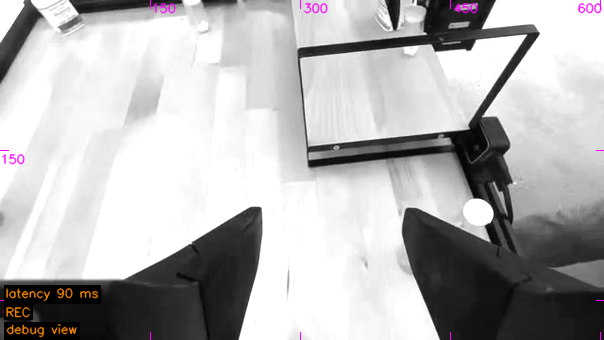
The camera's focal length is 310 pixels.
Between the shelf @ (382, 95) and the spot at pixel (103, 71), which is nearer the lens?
the shelf @ (382, 95)

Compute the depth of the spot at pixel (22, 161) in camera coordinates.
0.440 metres

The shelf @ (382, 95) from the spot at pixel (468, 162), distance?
0.139 metres

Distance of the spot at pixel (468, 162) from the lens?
0.386 metres

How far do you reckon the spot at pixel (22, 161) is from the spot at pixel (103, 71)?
0.191 metres

